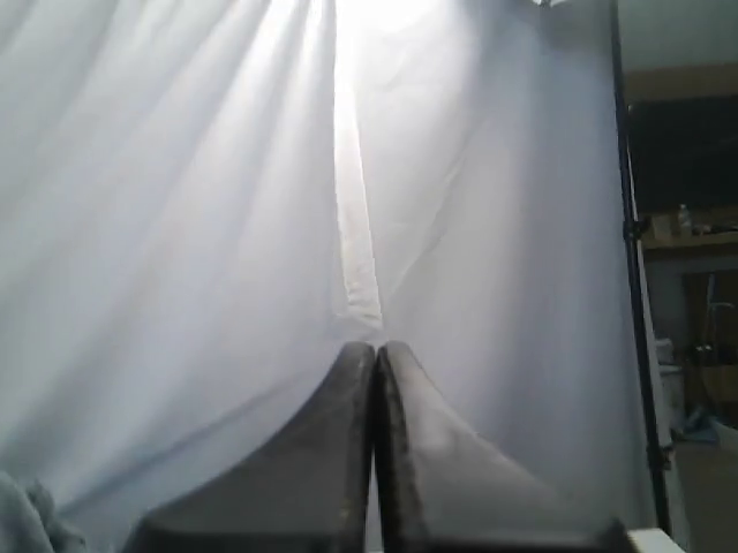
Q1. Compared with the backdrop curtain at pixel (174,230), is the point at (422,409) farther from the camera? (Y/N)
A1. N

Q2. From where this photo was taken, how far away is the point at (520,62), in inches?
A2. 43.8 in

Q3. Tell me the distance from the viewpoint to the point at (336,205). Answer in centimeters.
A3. 110.3 cm

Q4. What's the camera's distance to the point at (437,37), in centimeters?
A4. 112.7 cm

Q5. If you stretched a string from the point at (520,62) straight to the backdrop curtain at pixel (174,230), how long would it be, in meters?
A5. 0.749 m

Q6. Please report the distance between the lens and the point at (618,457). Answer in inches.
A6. 43.5 in

